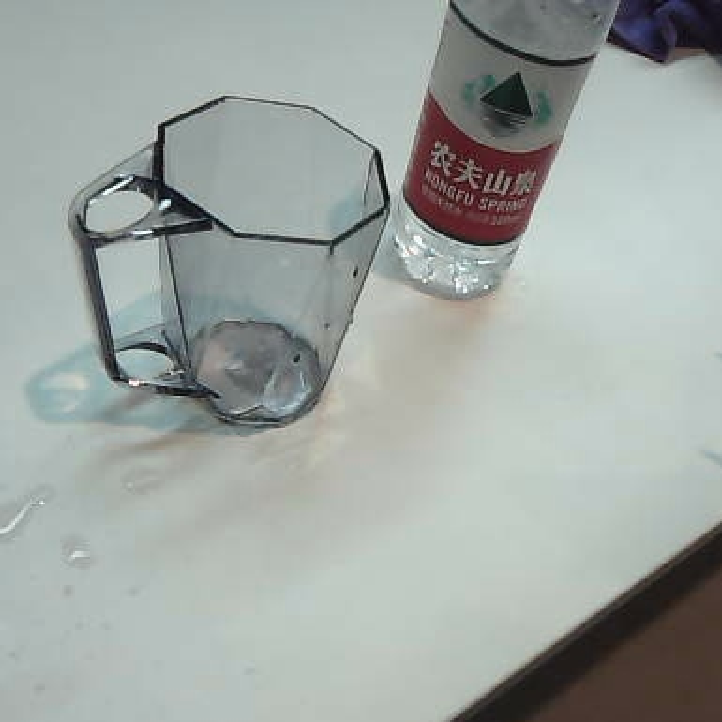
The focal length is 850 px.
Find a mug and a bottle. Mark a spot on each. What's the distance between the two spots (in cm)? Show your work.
Mug: at (265, 216), depth: about 34.4 cm
Bottle: at (514, 57), depth: about 33.3 cm
Gap across the image: about 11.5 cm
Depth gap = 34.4 - 33.3 = 1.1 cm
Total distance = sqrt(gap across the image^2 + depth gap^2) = sqrt(11.5^2 + 1.1^2) = 11.6 cm
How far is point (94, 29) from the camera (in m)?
0.503
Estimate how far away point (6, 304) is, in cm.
36.4
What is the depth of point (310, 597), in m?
0.312
